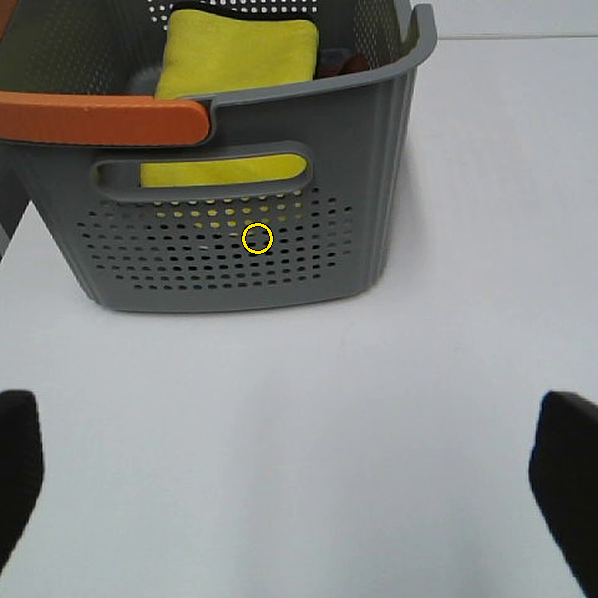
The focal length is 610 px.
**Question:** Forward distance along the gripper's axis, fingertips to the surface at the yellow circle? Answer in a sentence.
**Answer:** Along the tool axis, the surface at the yellow circle sits beyond the tool tip by 252 millimetres.

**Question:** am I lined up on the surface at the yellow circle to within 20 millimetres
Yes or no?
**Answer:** no

